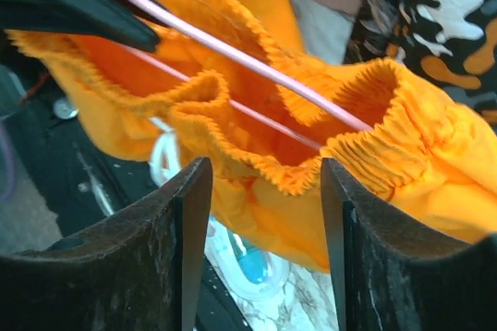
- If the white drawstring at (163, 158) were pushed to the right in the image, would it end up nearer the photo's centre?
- Yes
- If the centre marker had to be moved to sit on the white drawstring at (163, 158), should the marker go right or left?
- Left
